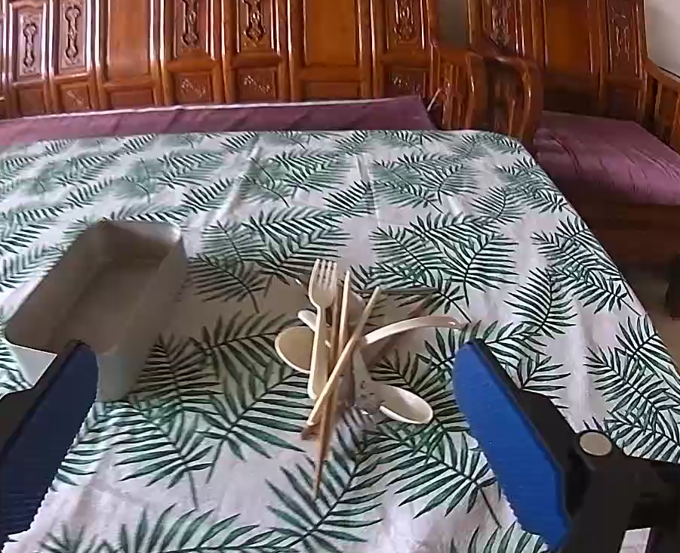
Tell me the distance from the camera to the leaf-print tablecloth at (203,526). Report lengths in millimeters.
~269 millimeters.
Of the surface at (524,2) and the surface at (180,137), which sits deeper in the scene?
The surface at (524,2).
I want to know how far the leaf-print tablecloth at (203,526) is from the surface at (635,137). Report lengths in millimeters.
~1455 millimeters.
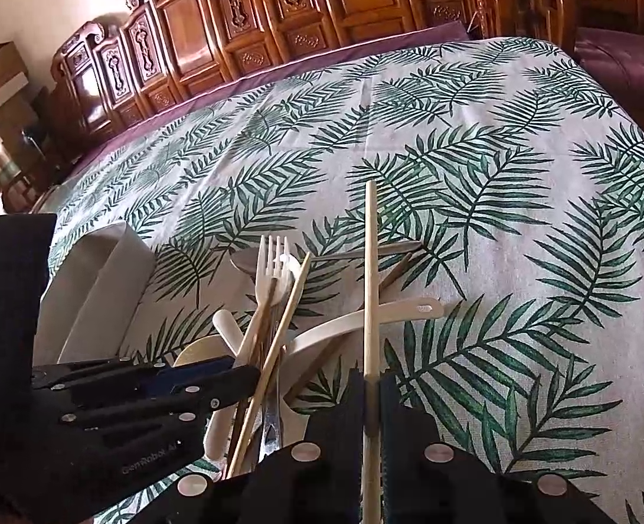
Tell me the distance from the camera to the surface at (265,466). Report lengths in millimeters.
~73 millimeters.
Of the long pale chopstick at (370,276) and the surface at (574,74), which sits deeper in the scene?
The surface at (574,74).
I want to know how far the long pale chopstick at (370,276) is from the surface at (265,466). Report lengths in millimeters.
~99 millimeters.
